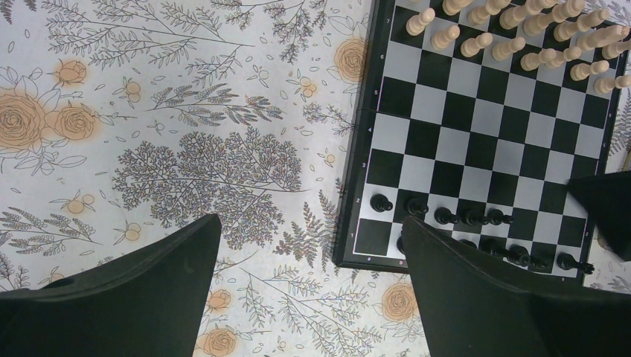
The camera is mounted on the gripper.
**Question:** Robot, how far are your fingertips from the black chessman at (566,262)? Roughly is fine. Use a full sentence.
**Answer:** The distance from the fingertips to the black chessman at (566,262) is 32cm.

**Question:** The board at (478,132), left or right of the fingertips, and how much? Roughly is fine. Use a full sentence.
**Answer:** The lateral shift required before the jaws line up with the board at (478,132) is 16cm right.

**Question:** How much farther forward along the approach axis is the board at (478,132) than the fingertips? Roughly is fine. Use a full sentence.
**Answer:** The gripper's remaining advance to be level with the board at (478,132) is 15cm.

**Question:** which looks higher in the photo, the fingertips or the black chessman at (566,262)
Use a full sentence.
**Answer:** The fingertips are higher in the photo.

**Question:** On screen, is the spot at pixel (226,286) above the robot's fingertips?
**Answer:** No.

